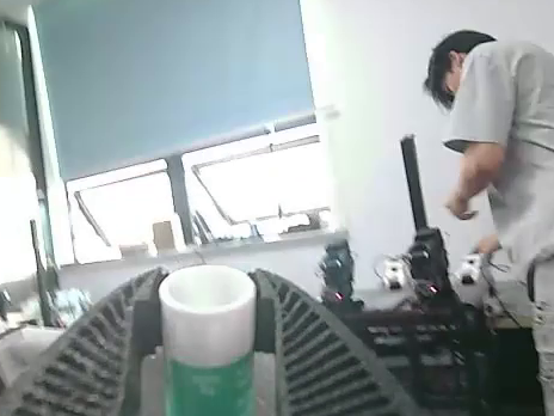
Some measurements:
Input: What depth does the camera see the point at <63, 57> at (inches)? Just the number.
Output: 108.8
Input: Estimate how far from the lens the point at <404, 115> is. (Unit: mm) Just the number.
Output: 1890
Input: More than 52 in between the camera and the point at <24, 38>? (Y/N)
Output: Y.
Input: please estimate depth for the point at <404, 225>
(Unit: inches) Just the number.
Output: 75.0
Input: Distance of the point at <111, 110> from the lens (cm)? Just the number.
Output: 262.0
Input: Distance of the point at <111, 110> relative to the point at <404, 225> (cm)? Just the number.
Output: 154.1
